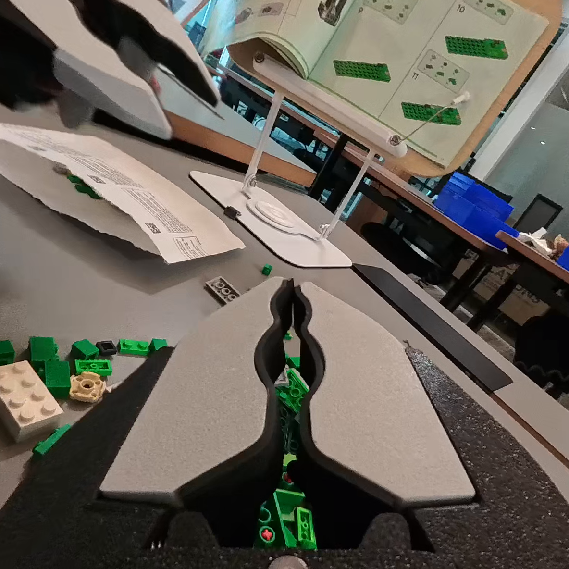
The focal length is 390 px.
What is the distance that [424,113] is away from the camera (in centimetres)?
45.3

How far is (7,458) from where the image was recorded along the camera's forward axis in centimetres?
14.1

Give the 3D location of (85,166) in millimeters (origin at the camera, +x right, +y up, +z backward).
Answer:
(-162, 93, -326)

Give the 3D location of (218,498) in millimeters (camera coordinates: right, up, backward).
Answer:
(-11, -37, -63)

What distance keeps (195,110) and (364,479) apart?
76.0cm

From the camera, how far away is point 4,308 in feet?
0.657

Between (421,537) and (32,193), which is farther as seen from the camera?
(32,193)

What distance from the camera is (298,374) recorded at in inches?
10.29

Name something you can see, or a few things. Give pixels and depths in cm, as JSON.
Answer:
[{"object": "white stand", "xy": [280, 227], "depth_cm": 52.4}, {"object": "black strip", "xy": [430, 327], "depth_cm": 50.6}, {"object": "torn white paper bag", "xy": [90, 177], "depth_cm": 30.5}, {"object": "open instruction booklet", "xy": [380, 27], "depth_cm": 46.3}, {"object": "white brick", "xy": [20, 399], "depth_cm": 15.1}]

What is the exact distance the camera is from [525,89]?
3529mm

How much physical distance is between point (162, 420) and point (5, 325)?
0.163m

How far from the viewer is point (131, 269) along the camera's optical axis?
28.5 cm

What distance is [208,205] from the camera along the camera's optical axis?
482 millimetres

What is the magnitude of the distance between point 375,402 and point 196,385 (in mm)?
38

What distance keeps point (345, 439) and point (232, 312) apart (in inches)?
1.96

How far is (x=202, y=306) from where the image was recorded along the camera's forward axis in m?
0.290
